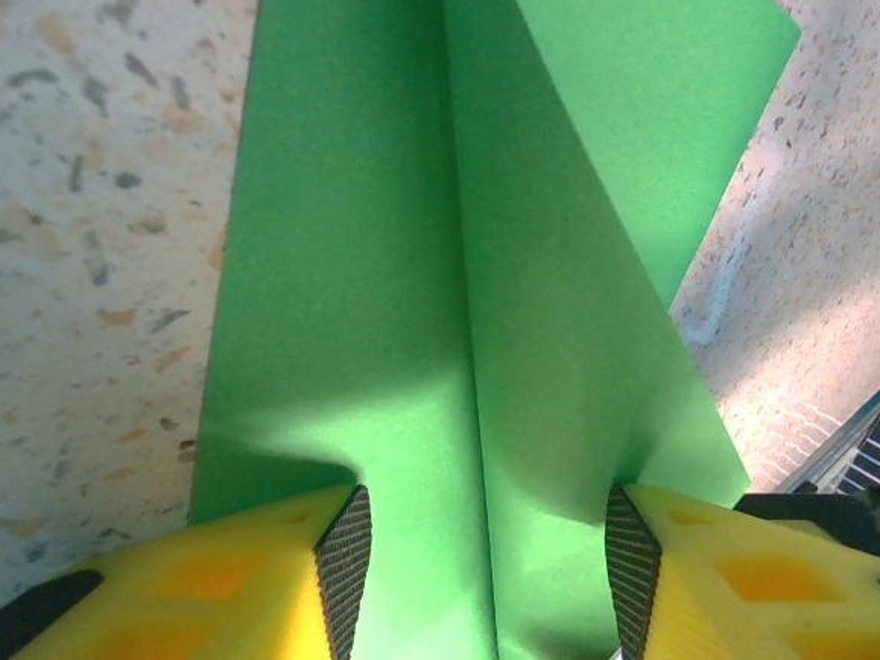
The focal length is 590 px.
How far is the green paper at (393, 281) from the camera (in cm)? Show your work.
Real size: about 5.6 cm
Endpoints: (226, 263), (664, 312)
Size in pixels = sqrt((664 - 226)^2 + (312 - 263)^2) = 441 px
Distance from the camera = focal length * real size / size in pixels = 590 * 5.6 / 441 = 7.5 cm
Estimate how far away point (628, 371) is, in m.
0.09
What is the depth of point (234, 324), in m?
0.07
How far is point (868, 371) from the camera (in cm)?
42.5
